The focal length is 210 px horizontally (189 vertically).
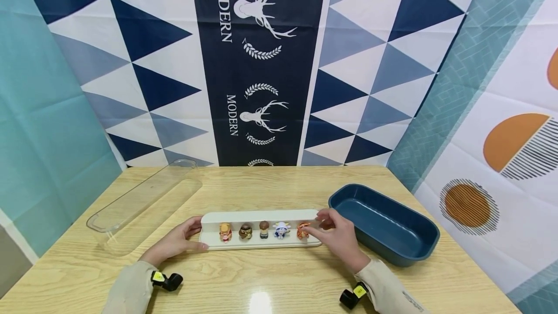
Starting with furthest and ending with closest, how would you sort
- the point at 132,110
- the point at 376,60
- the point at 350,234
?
the point at 132,110, the point at 376,60, the point at 350,234

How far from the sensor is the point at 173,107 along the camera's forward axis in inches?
25.00

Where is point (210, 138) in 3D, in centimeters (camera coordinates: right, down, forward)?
(-21.5, -7.1, 71.8)

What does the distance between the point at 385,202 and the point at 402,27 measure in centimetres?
51.0

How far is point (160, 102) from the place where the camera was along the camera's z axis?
626 mm

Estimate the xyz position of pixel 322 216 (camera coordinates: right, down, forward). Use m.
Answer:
(0.118, 0.155, 0.486)

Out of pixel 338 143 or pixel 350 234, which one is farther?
pixel 338 143

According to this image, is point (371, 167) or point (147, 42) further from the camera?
point (371, 167)

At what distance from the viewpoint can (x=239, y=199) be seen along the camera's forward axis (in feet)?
2.133

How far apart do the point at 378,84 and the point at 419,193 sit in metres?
0.422

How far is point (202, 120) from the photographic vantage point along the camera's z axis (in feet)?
2.198

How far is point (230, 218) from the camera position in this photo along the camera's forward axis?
20.20 inches

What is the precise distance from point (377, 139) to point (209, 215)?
2.024 feet

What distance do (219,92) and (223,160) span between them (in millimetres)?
281

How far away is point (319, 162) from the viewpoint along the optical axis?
2.681 ft

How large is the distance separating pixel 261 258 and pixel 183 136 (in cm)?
48.9

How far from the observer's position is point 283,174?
766 millimetres

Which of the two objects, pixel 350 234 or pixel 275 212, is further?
pixel 275 212

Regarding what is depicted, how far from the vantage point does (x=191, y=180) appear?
2.371ft

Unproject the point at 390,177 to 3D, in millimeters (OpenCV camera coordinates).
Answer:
(440, 84, 765)

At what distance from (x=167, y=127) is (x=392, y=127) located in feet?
2.460

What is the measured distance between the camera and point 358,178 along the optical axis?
0.751m

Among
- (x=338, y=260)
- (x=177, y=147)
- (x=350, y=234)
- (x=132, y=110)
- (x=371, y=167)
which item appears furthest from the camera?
(x=371, y=167)
